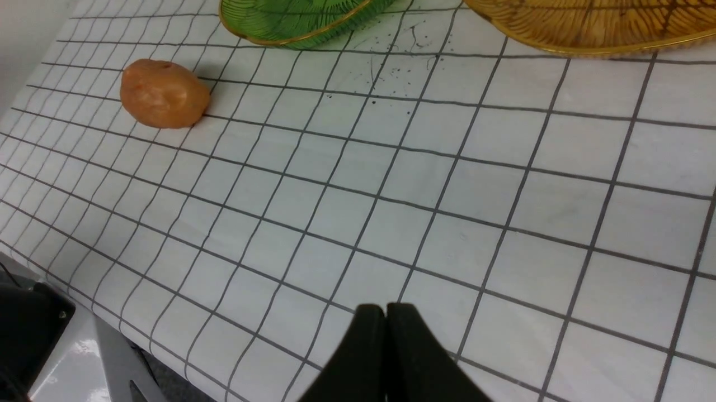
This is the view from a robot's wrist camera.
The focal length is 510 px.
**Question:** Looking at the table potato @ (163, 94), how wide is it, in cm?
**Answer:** 8.2 cm

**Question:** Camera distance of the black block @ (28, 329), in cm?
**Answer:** 43.7 cm

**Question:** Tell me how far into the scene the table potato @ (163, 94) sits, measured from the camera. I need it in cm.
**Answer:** 45.7 cm

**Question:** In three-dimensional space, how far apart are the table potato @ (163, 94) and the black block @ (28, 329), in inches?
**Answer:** 9.2 in

